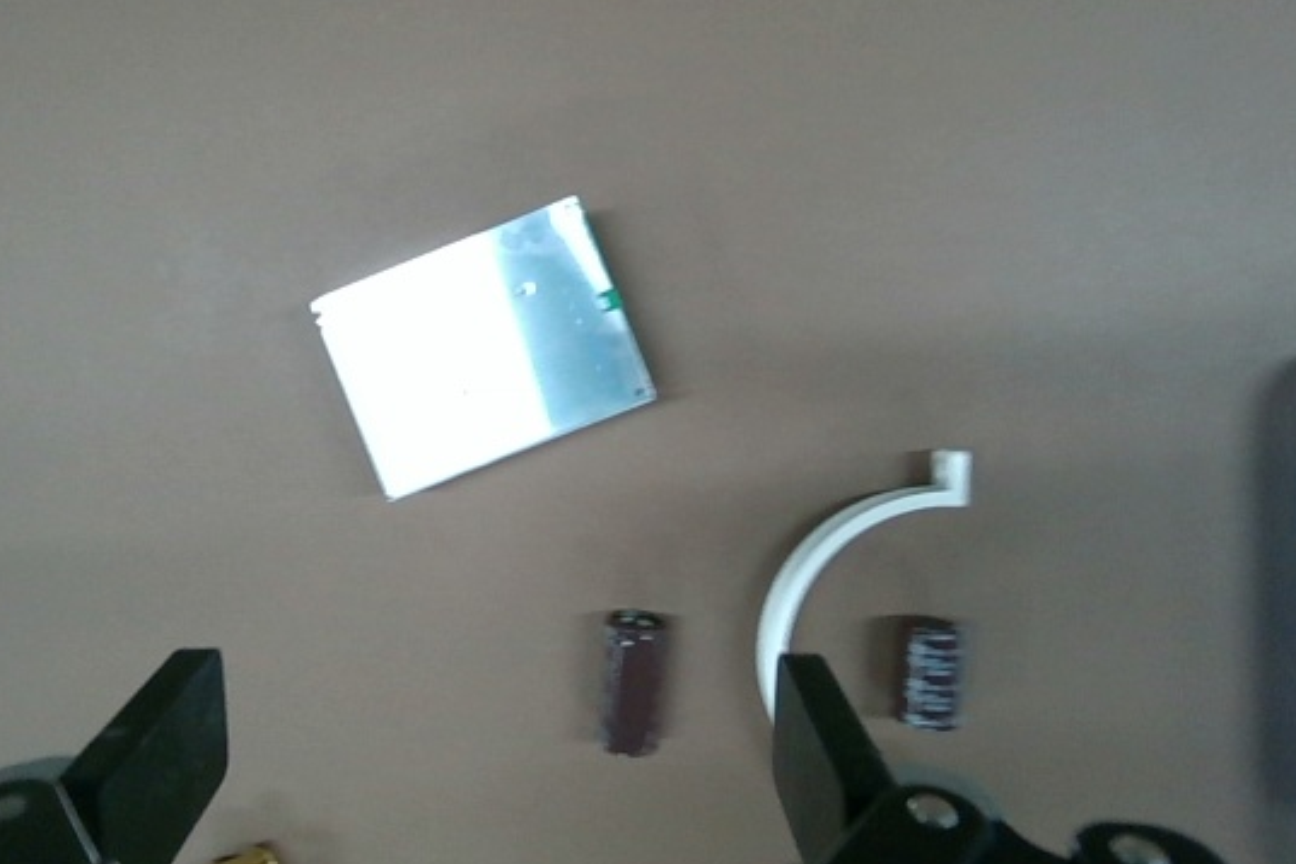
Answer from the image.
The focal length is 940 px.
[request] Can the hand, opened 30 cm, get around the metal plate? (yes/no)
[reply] yes
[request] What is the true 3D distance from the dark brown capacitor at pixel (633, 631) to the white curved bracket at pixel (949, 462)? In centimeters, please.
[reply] 16.6
